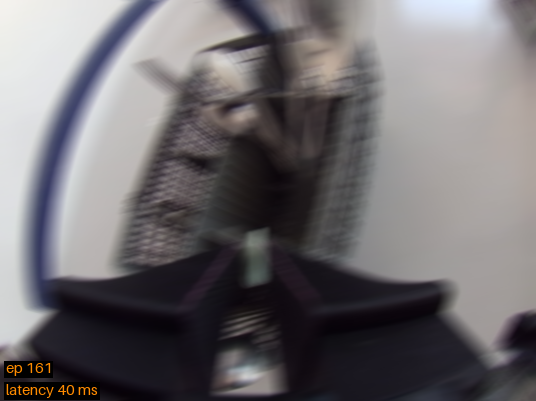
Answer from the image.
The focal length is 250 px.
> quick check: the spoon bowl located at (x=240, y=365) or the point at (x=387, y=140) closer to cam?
The spoon bowl located at (x=240, y=365)
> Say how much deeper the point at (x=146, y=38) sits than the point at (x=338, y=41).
Approximately 475 millimeters
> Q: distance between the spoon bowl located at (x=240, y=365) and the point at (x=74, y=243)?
Approximately 556 millimeters
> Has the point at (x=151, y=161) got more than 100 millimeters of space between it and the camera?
Yes
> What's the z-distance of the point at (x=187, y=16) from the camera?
Approximately 527 millimeters
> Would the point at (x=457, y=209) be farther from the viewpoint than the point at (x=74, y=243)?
No
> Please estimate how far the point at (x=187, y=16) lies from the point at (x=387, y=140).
Approximately 623 millimeters
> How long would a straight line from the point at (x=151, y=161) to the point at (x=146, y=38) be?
Approximately 673 millimeters
